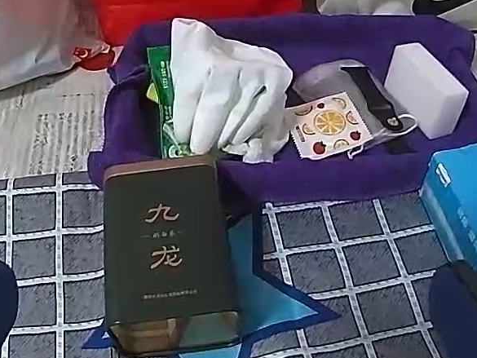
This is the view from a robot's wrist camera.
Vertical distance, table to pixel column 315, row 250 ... 0.0 cm
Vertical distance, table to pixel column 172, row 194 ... 6.1 cm
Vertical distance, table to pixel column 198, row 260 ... 5.9 cm
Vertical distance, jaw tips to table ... 20.4 cm
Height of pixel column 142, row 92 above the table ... 3.1 cm
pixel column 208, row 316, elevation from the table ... 5.3 cm
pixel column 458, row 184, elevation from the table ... 5.4 cm
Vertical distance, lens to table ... 31.9 cm
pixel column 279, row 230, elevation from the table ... 0.0 cm
